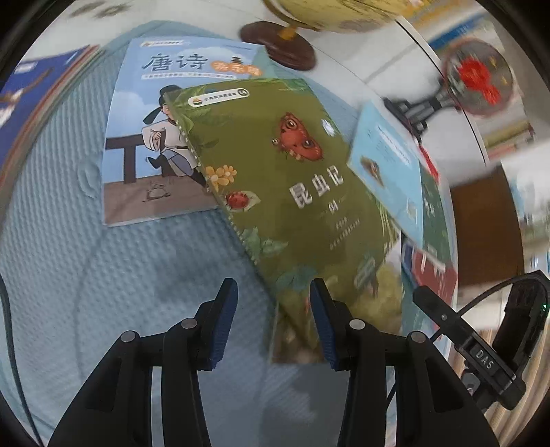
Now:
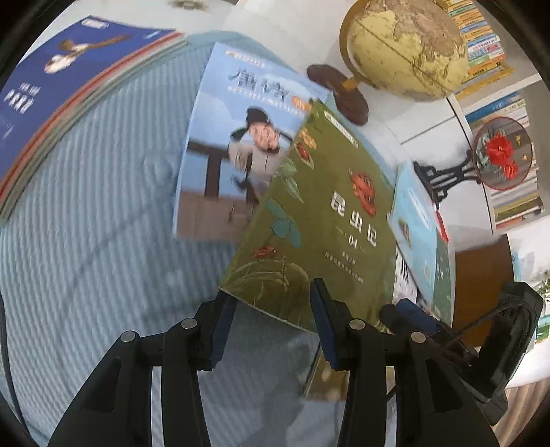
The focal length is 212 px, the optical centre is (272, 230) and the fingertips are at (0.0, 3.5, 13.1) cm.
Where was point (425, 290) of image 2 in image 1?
[410, 230]
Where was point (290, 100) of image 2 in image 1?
[210, 66]
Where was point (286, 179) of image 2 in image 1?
[206, 144]
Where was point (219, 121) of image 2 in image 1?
[133, 112]
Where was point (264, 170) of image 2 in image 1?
[178, 142]
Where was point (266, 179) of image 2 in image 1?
[181, 149]
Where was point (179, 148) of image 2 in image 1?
[102, 149]
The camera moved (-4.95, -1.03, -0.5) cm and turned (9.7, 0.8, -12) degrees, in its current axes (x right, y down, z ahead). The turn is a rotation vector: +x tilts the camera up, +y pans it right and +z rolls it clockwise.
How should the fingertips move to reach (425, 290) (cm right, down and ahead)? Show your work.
Same point in image 1: (410, 230)
Lens distortion: too large to triangulate
Estimated depth ~ 23.9 cm
Right of the camera ~ 22.2 cm
Down from the camera ~ 8.8 cm
From the fingertips = (right, down, depth) - fingertips = (22.2, 8.8, 23.9) - (0.0, 3.5, 13.1) = (22.2, 5.3, 10.8) cm
Is that point where the fingertips would close? no
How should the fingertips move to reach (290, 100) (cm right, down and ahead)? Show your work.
Same point in image 1: (210, 66)
Lens distortion: too large to triangulate
Estimated depth ~ 18.1 cm
Right of the camera ~ 1.8 cm
Down from the camera ~ -12.8 cm
From the fingertips = (right, down, depth) - fingertips = (1.8, -12.8, 18.1) - (0.0, 3.5, 13.1) = (1.8, -16.3, 5.0) cm
Is that point where the fingertips would close? no
